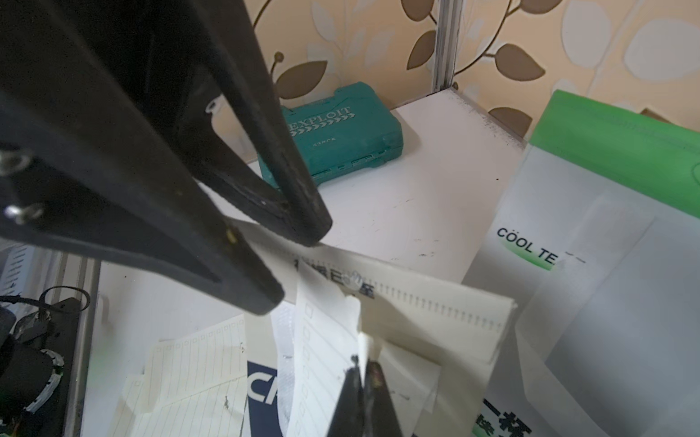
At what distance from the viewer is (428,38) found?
62.5cm

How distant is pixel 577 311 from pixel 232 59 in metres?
0.229

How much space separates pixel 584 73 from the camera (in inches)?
15.44

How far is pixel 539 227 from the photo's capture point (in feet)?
0.630

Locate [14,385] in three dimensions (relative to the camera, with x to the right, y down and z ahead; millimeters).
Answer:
(-341, 158, 322)

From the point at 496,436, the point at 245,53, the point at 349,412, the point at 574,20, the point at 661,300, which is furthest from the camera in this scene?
the point at 574,20

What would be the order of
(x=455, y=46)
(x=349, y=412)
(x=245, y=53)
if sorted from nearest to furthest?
(x=349, y=412) → (x=245, y=53) → (x=455, y=46)

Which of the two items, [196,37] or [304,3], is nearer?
[196,37]

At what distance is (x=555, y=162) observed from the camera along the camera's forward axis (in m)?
0.177

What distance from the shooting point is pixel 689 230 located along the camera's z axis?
5.80 inches

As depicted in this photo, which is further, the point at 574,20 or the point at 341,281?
the point at 574,20

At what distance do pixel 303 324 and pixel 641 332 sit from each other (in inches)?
7.58

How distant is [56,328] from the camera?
0.400 meters

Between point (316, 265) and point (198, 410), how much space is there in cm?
31.5

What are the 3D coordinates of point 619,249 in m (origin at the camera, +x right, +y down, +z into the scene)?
(0.154, 0.016, 0.169)

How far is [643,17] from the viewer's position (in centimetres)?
31.8

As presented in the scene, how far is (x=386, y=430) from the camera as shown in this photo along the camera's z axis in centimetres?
7.0

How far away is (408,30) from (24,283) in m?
0.750

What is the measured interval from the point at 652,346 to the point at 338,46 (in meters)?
0.576

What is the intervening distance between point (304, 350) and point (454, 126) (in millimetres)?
540

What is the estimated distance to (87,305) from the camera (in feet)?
1.334

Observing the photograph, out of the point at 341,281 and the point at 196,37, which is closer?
the point at 196,37

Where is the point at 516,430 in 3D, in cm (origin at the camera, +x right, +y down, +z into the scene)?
(13.6, 16.0, 24.5)
